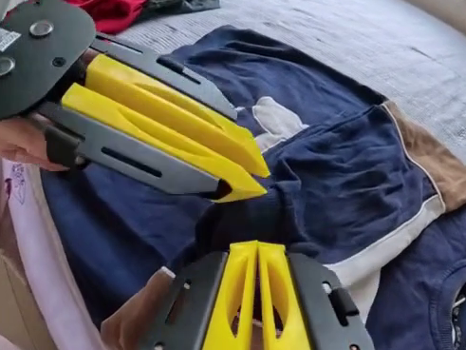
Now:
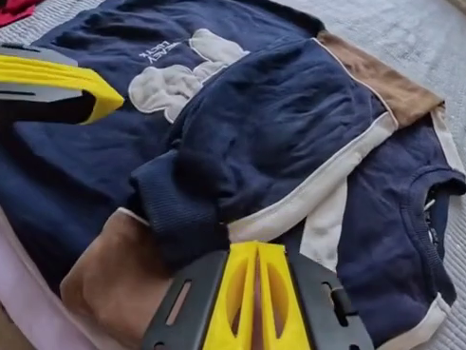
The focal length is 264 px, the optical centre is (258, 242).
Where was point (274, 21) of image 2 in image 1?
[336, 91]
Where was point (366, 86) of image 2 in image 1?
[420, 166]
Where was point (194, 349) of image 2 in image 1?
on the gripper
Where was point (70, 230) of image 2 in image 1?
[119, 275]
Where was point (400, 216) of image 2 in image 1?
[427, 311]
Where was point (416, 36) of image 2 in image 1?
out of view
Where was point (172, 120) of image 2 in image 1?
hidden
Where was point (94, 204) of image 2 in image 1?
[144, 255]
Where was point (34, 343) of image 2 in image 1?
out of view
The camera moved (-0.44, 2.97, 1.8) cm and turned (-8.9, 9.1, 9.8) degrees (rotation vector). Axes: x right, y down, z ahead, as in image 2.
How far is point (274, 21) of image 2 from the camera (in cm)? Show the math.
Match in image 1: (336, 91)
Lens distortion: too large to triangulate
Depth ≈ 32.9 cm
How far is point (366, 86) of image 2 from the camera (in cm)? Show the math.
Match in image 1: (420, 166)
Lens distortion: too large to triangulate
Depth ≈ 28.6 cm
